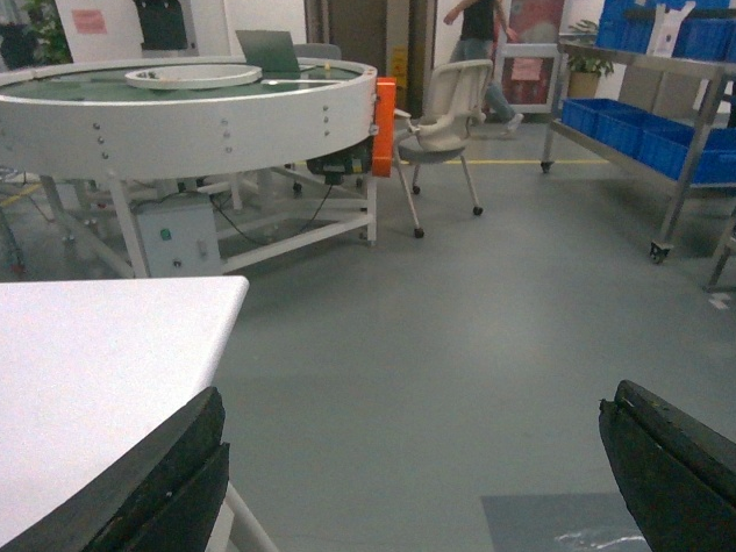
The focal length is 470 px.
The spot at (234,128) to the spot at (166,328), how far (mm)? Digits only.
1165
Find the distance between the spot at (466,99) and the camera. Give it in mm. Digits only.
2428
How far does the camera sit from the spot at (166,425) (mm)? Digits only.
85
